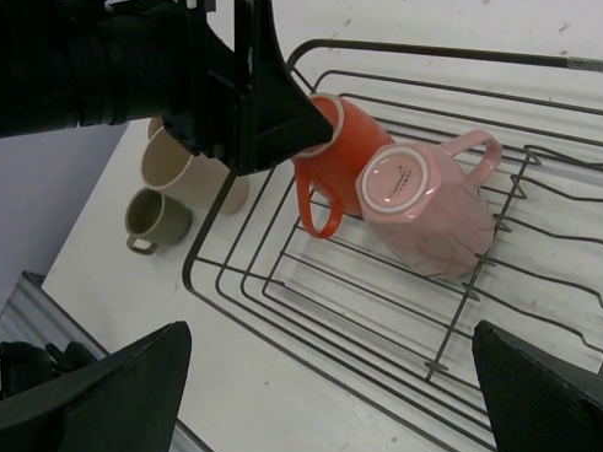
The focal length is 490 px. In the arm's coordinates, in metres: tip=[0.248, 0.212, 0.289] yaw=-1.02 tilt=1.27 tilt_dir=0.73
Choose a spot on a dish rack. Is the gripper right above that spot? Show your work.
Dish rack: at (597, 270)
Spot straight below the gripper: (501, 389)
Error right in the picture ~ 0.080 m
Error up in the picture ~ 0.084 m
Picture right, in the arm's axes = (cos(yaw), sin(yaw)) = (cos(-1.02), sin(-1.02)) = (0.523, -0.852)
Picture up, in the arm's axes = (-sin(yaw), cos(yaw)) = (0.852, 0.523)
Move = error right * picture right + error up * picture up = 0.080 * (0.523, -0.852) + 0.084 * (0.852, 0.523) = (0.113, -0.024) m
New position = tip + move = (0.248, 0.212) + (0.113, -0.024) = (0.361, 0.188) m
Distance to move = sqrt(0.113**2 + (-0.024)**2) = 0.116 m
Lined up (within 0.02 m)? 0.116 >= 0.02, so no
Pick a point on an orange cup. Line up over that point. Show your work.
Orange cup: at (329, 167)
Spot straight below the gripper: (501, 389)
Error right in the picture ~ -0.094 m
Error up in the picture ~ 0.166 m
Picture right, in the arm's axes = (cos(yaw), sin(yaw)) = (cos(-1.02), sin(-1.02)) = (0.523, -0.852)
Picture up, in the arm's axes = (-sin(yaw), cos(yaw)) = (0.852, 0.523)
Move = error right * picture right + error up * picture up = -0.094 * (0.523, -0.852) + 0.166 * (0.852, 0.523) = (0.092, 0.167) m
New position = tip + move = (0.248, 0.212) + (0.092, 0.167) = (0.340, 0.379) m
Distance to move = sqrt(0.092**2 + 0.167**2) = 0.191 m
Lined up before moving (within 0.02 m)? 0.191 >= 0.02, so no
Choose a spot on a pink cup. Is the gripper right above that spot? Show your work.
Pink cup: at (425, 206)
Spot straight below the gripper: (501, 389)
Error right in the picture ~ -0.011 m
Error up in the picture ~ 0.102 m
Picture right, in the arm's axes = (cos(yaw), sin(yaw)) = (cos(-1.02), sin(-1.02)) = (0.523, -0.852)
Picture up, in the arm's axes = (-sin(yaw), cos(yaw)) = (0.852, 0.523)
Move = error right * picture right + error up * picture up = -0.011 * (0.523, -0.852) + 0.102 * (0.852, 0.523) = (0.081, 0.063) m
New position = tip + move = (0.248, 0.212) + (0.081, 0.063) = (0.329, 0.275) m
Distance to move = sqrt(0.081**2 + 0.063**2) = 0.103 m
Lined up (within 0.02 m)? 0.103 >= 0.02, so no
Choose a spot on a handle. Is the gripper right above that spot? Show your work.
Handle: at (477, 136)
Spot straight below the gripper: (501, 389)
Error right in the picture ~ 0.017 m, ignoring height (the point only appears left of the landing spot because of the viewpoint)
Error up in the picture ~ 0.173 m
Picture right, in the arm's axes = (cos(yaw), sin(yaw)) = (cos(-1.02), sin(-1.02)) = (0.523, -0.852)
Picture up, in the arm's axes = (-sin(yaw), cos(yaw)) = (0.852, 0.523)
Move = error right * picture right + error up * picture up = 0.017 * (0.523, -0.852) + 0.173 * (0.852, 0.523) = (0.156, 0.076) m
New position = tip + move = (0.248, 0.212) + (0.156, 0.076) = (0.404, 0.288) m
Distance to move = sqrt(0.156**2 + 0.076**2) = 0.174 m
Lined up (within 0.02 m)? 0.174 >= 0.02, so no
